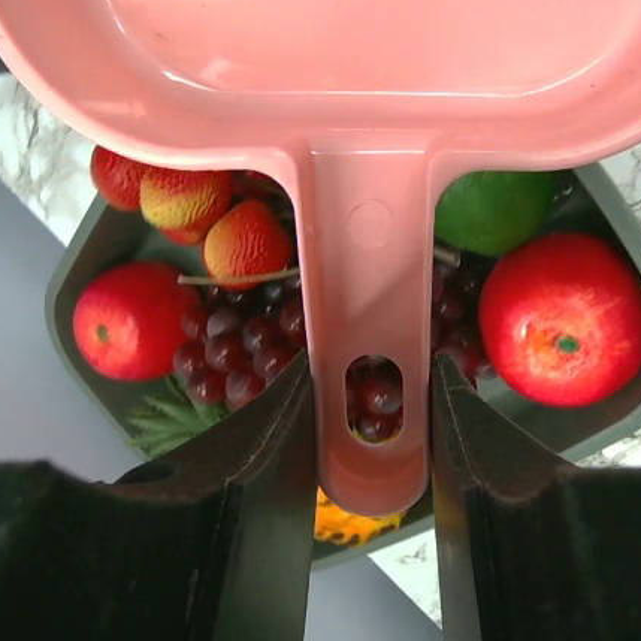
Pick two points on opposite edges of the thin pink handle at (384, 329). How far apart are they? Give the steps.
Physical size ≈ 2.5 cm
Edge pixels: (308, 337), (428, 325)
Apparent size = sqrt((428 - 308)^2 + (337 - 325)^2) = 121 px
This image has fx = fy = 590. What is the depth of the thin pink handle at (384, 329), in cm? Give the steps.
Distance from the camera = focal length * physical size / apparent size = 590 * 2.5 / 121 = 12.2 cm
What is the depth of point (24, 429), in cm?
38.3
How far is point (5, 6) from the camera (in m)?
0.10
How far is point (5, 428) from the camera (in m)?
0.38
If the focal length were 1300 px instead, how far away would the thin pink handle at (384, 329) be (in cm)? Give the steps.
Distance from the camera = focal length * physical size / apparent size = 1300 * 2.5 / 121 = 26.9 cm
